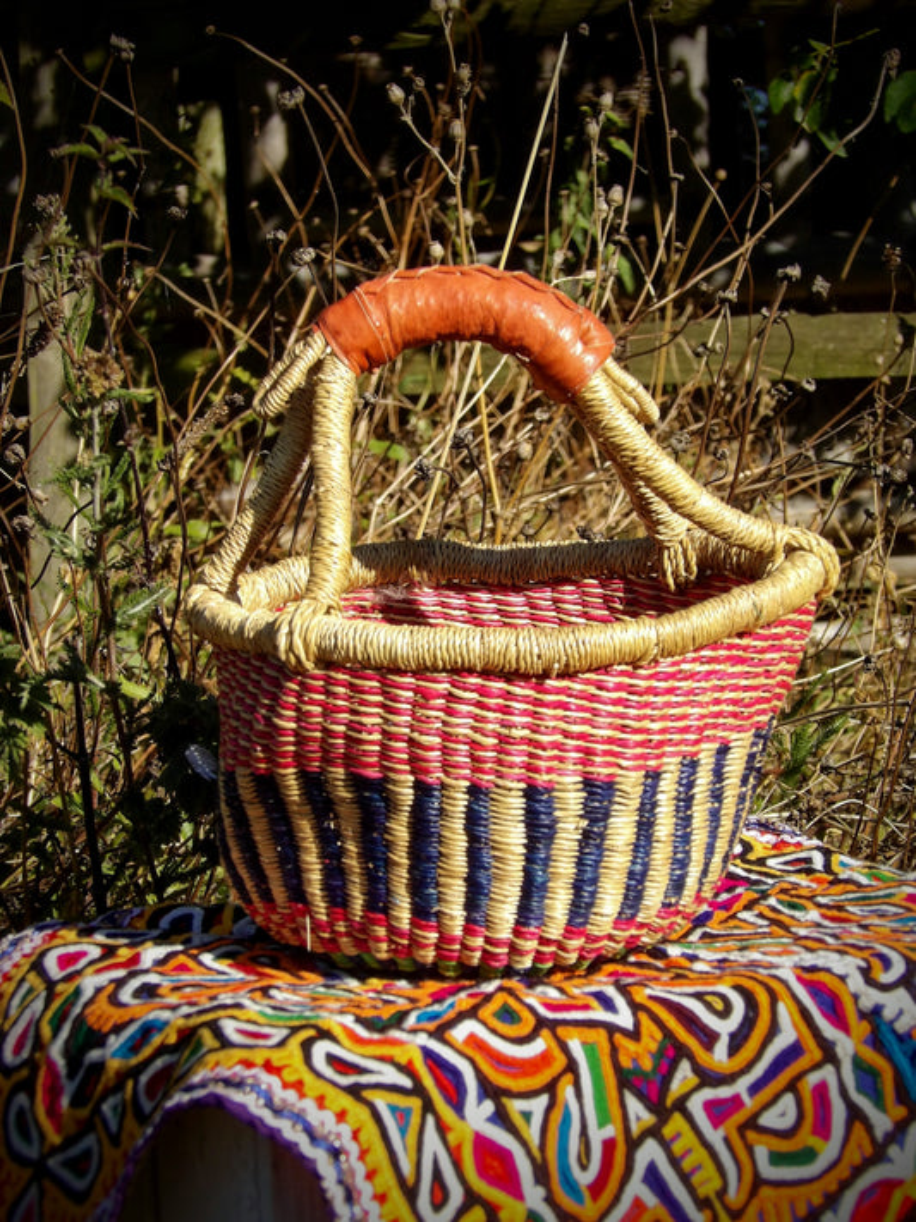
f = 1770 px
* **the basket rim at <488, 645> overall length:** 27.2 cm
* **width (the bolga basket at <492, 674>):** 31.3 cm
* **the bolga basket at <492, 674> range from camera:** 75.8 cm
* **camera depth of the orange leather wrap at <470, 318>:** 80.9 cm
